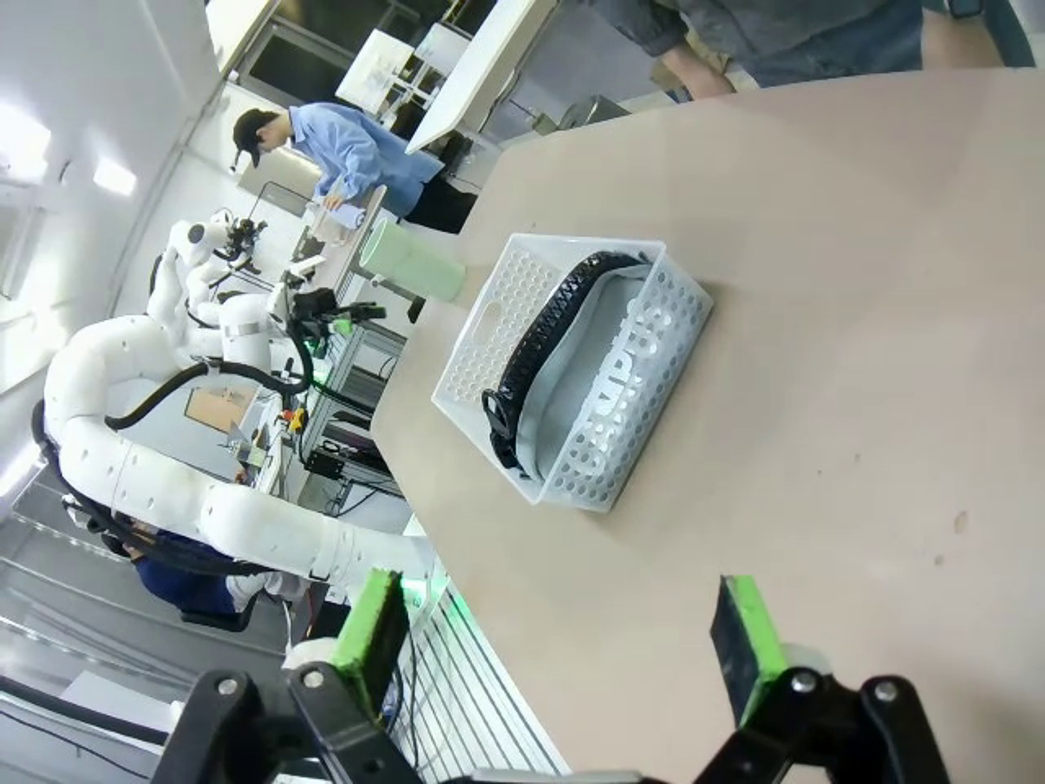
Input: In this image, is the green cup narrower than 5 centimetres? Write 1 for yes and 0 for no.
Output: 0
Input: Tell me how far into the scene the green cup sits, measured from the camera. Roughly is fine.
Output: 89 centimetres
